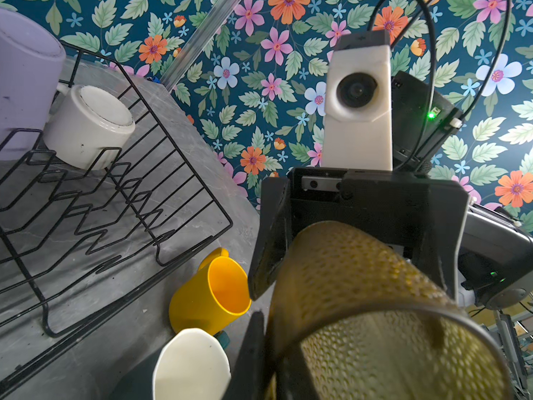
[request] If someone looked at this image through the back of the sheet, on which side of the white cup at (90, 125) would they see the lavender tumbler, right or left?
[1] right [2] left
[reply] 1
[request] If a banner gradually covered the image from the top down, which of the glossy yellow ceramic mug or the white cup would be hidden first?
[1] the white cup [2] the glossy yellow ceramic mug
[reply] 1
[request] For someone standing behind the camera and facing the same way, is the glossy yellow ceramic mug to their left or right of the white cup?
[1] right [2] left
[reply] 1
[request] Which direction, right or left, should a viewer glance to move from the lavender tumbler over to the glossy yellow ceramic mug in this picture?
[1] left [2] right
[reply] 2
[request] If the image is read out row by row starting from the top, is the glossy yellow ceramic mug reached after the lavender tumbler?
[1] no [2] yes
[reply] 2
